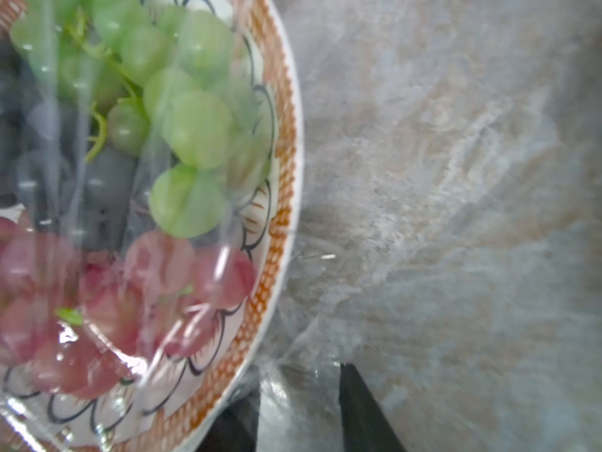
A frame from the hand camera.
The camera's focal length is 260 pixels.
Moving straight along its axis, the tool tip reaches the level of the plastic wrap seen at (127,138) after 3.4 cm.
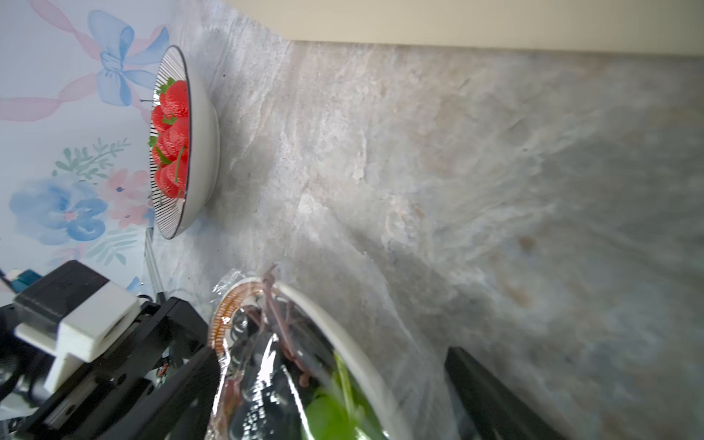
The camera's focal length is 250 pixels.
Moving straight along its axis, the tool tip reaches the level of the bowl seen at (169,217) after 21.8 cm.
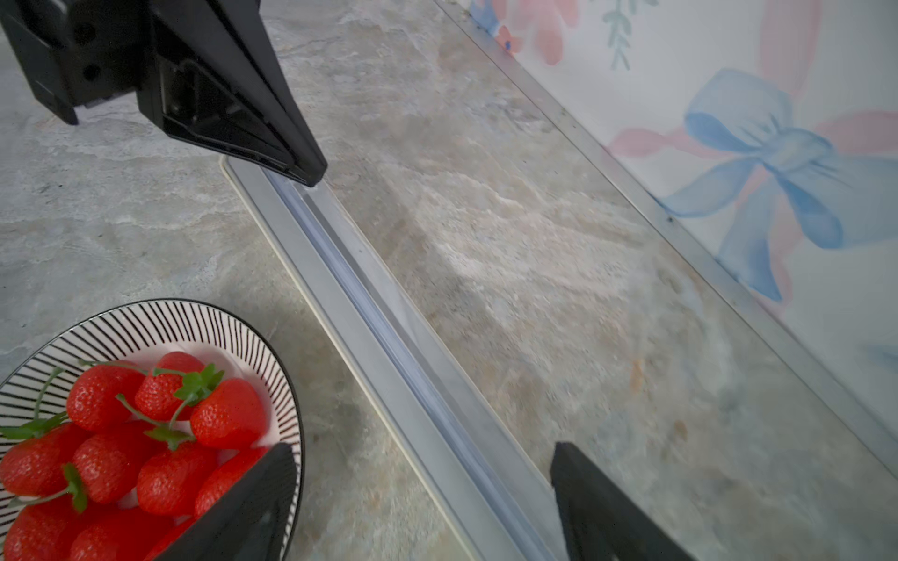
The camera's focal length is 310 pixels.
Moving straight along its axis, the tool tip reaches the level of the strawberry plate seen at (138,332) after 11.4 cm.
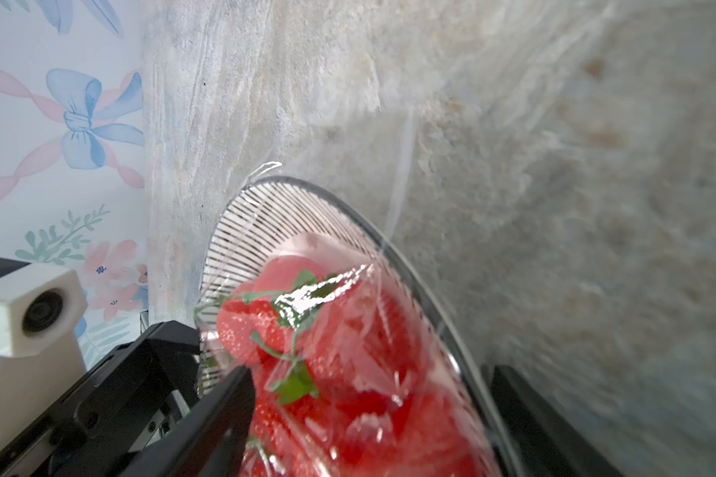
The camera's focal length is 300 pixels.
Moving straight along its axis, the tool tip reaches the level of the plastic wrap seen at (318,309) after 2.1 cm.
